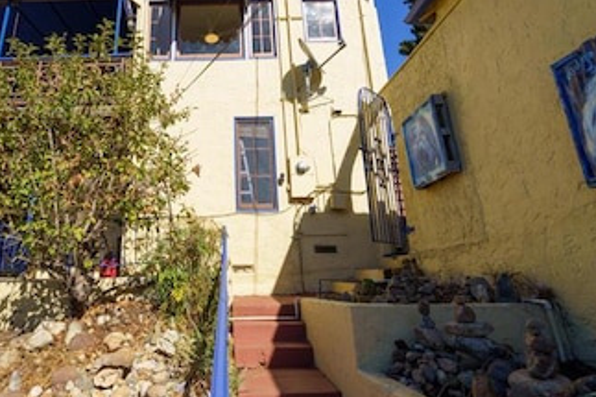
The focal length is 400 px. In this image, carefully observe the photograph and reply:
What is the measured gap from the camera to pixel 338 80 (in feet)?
27.8

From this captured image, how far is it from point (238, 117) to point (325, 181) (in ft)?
6.86

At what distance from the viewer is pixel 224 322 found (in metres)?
2.47

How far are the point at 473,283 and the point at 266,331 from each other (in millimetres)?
2105

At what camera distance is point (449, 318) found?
12.5ft

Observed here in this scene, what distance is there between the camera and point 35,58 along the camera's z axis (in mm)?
5566

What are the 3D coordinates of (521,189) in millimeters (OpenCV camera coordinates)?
(1858, -139, 4180)

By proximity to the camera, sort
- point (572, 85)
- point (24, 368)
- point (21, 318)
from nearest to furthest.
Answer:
1. point (572, 85)
2. point (24, 368)
3. point (21, 318)

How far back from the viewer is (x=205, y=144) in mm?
7552

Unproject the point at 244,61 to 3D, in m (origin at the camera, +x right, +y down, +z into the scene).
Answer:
(-1.21, -2.93, 8.15)

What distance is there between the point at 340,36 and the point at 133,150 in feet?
18.1

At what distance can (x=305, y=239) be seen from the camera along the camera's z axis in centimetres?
750

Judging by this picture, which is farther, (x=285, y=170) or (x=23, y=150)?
(x=285, y=170)

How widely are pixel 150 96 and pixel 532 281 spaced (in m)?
4.94

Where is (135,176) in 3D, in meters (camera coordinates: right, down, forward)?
(-2.29, -0.32, 5.15)

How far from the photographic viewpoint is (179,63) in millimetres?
7851

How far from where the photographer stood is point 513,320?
12.5 feet

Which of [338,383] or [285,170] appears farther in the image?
[285,170]

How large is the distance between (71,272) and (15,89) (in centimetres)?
315

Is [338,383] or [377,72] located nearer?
[338,383]

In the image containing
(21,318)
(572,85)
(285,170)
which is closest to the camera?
(572,85)

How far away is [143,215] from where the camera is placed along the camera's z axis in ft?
18.3

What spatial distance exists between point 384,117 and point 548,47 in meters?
2.79
